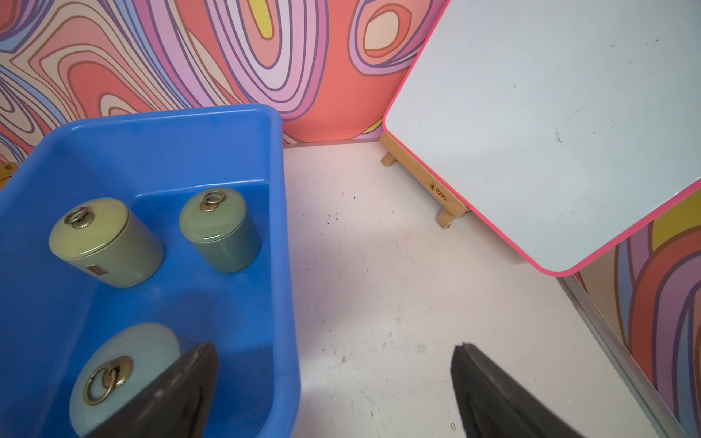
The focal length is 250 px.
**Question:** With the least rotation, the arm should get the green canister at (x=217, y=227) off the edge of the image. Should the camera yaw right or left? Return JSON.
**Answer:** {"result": "right"}

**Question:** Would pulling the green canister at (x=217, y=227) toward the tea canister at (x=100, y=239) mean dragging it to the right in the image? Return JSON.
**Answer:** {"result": "no"}

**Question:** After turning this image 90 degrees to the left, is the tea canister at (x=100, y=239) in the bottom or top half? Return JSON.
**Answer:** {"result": "bottom"}

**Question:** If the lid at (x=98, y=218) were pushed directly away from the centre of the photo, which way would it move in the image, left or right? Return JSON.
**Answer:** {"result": "left"}

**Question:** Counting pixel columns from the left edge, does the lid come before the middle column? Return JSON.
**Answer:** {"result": "yes"}

